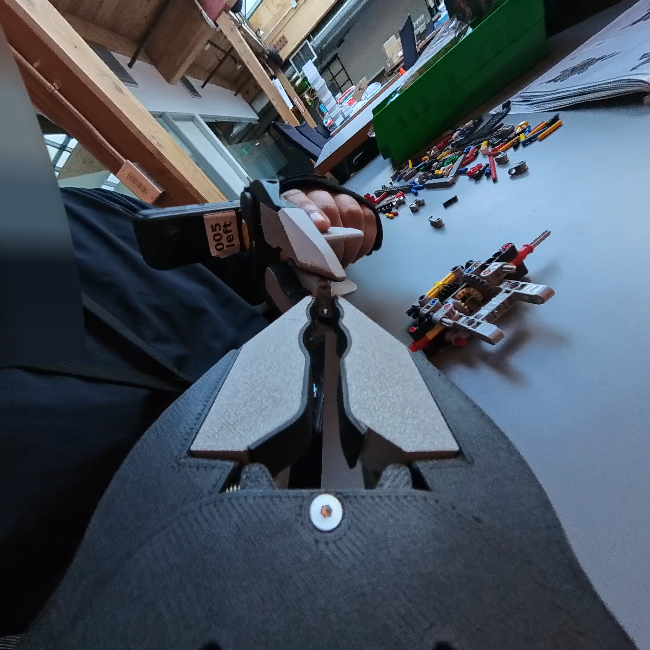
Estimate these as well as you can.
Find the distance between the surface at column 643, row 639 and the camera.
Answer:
Estimated at 3.0 in.
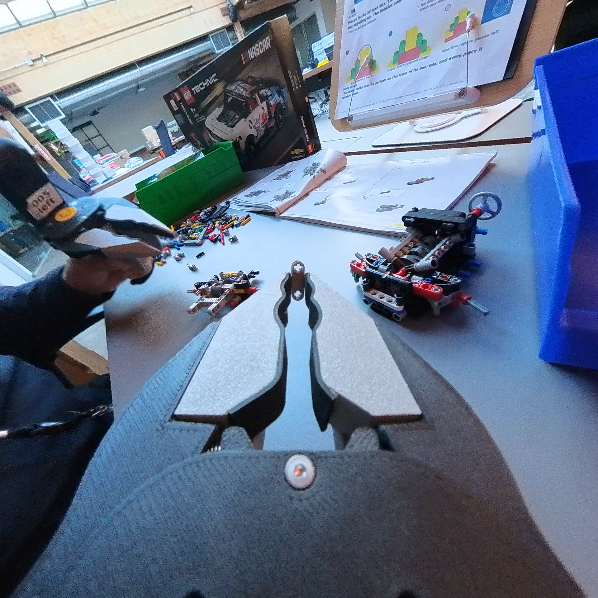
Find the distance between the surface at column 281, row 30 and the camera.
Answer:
Estimated at 20.8 in.
